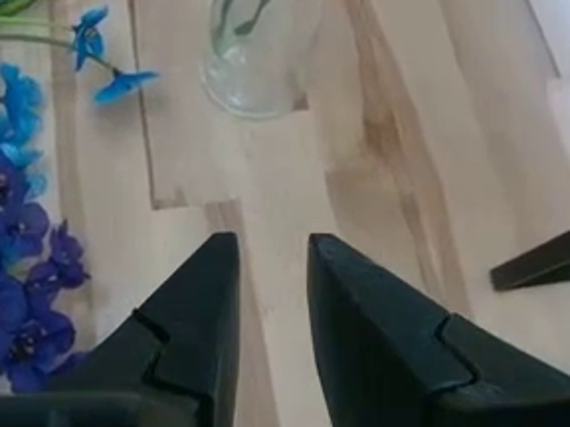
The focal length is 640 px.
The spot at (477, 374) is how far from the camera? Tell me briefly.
The spot at (477, 374) has a depth from the camera of 6.5 centimeters.
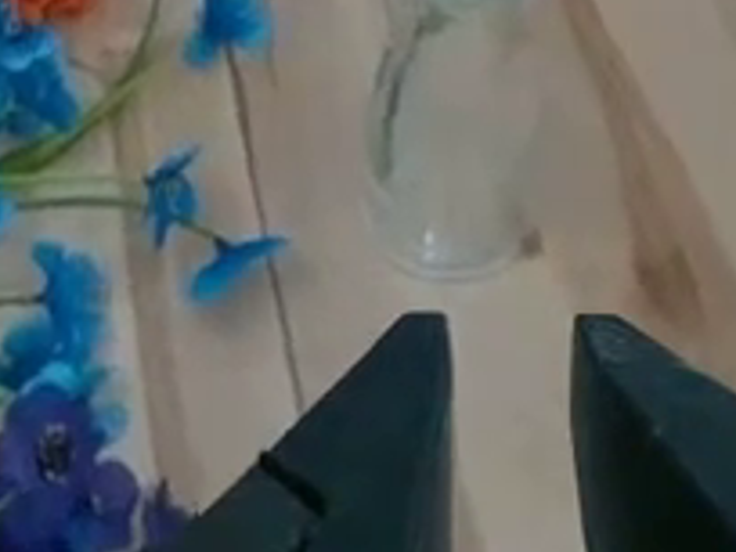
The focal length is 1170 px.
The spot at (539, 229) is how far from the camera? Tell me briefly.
The spot at (539, 229) has a depth from the camera of 38.0 centimeters.
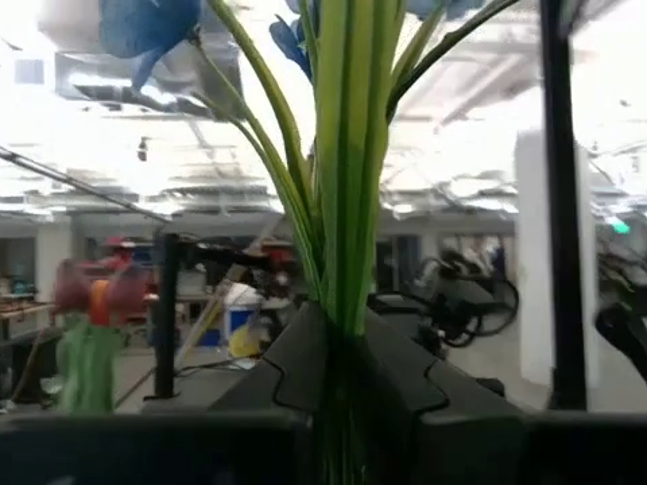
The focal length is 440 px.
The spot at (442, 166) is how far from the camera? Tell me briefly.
The spot at (442, 166) has a depth from the camera of 451.4 centimeters.
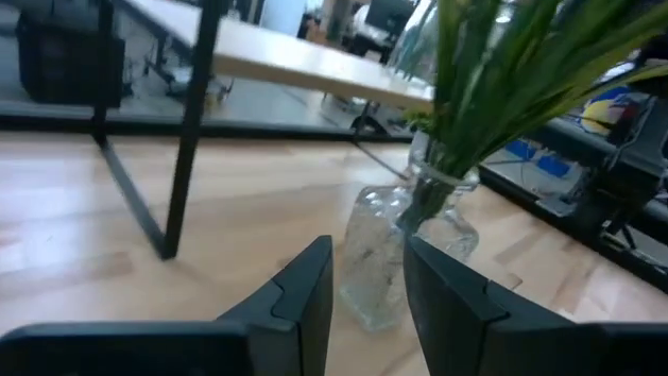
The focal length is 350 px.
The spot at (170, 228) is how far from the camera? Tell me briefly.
The spot at (170, 228) has a depth from the camera of 22.8 centimeters.
